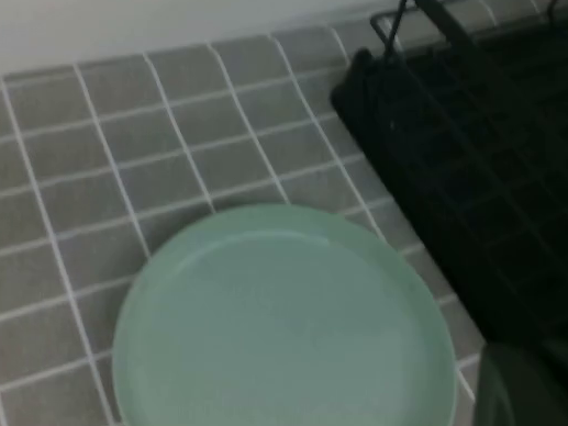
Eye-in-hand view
Between the surface at (x=558, y=130) and the surface at (x=313, y=416), which is further from where the shot was taken? Use a full sentence.

Of the two, the surface at (x=313, y=416) and the surface at (x=558, y=130), the farther is the surface at (x=558, y=130).

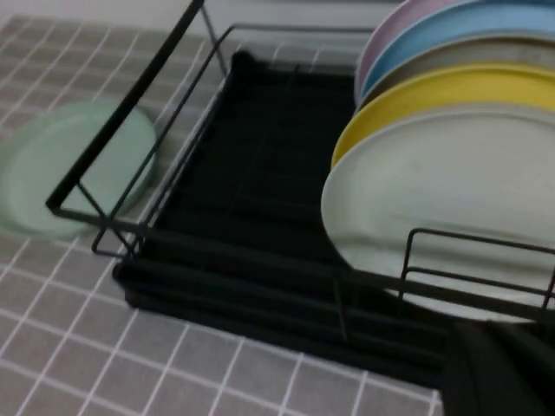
Between the surface at (x=214, y=70) and the surface at (x=289, y=187), which is further from where the shot was taken? Use a full sentence.

Of the two, the surface at (x=289, y=187) and the surface at (x=214, y=70), the farther is the surface at (x=214, y=70).

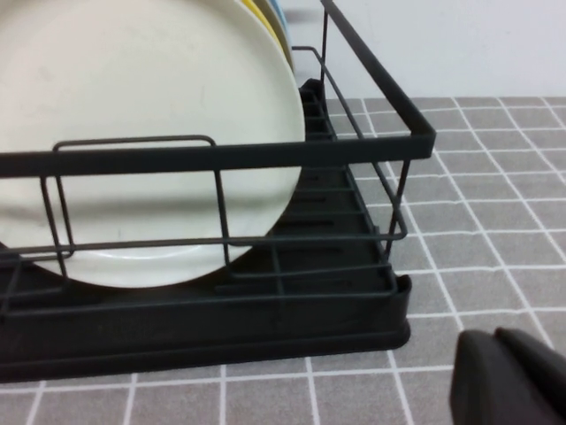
Between the surface at (x=304, y=111) and the surface at (x=406, y=98), which is further from where the shot was taken? Use a full sentence.

Of the two, the surface at (x=406, y=98) and the surface at (x=304, y=111), the farther is the surface at (x=304, y=111).

